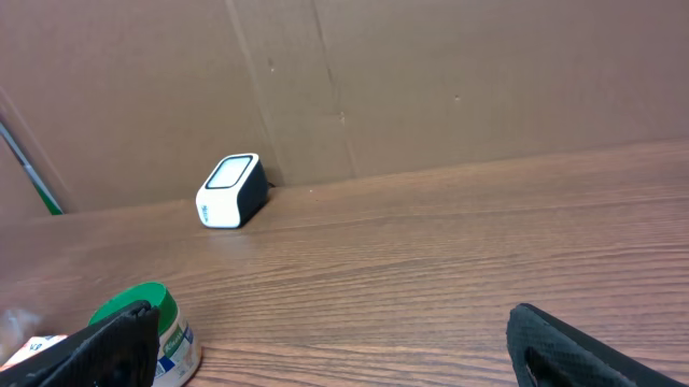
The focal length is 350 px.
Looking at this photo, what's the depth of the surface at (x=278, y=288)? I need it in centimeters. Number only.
41
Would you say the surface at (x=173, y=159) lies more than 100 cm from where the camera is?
no
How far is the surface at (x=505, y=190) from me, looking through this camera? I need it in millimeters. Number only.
492
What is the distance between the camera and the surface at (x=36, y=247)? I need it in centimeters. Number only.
72
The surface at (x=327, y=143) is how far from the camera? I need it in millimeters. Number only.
643
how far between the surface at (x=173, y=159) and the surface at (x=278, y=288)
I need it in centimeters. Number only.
49
